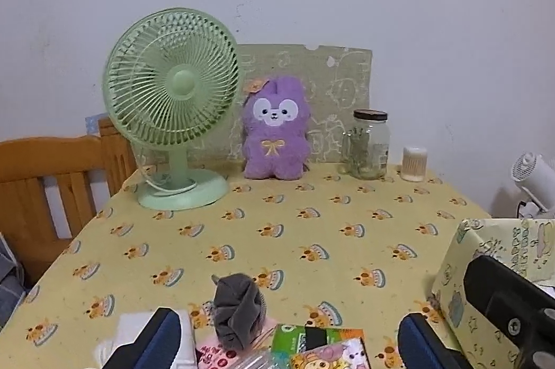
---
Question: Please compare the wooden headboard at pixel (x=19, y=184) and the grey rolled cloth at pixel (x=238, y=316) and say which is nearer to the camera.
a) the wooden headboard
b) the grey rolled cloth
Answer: b

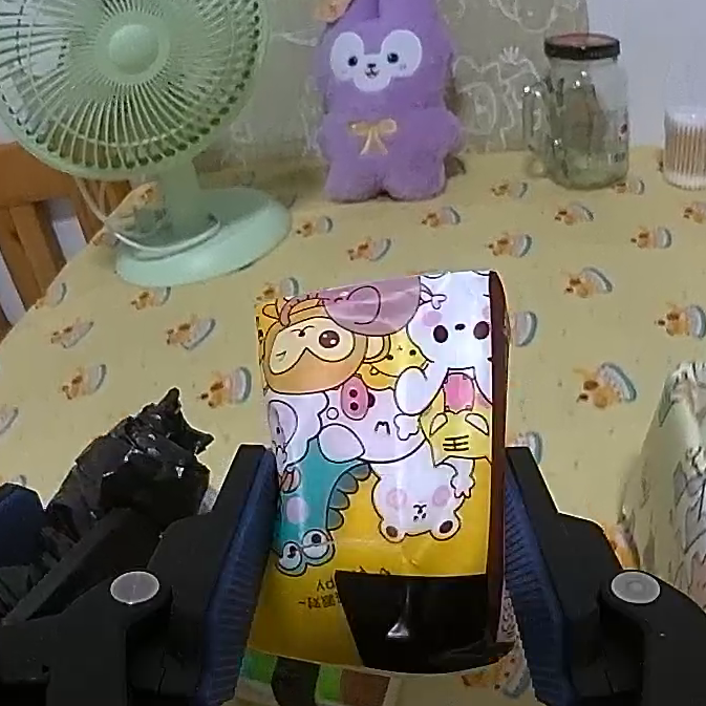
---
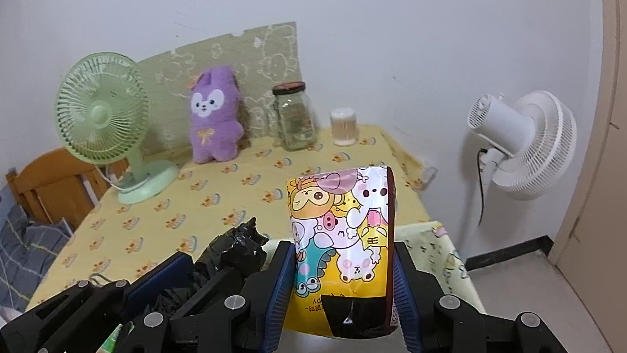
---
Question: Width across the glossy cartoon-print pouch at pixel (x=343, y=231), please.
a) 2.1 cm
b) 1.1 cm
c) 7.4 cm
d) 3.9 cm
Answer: d

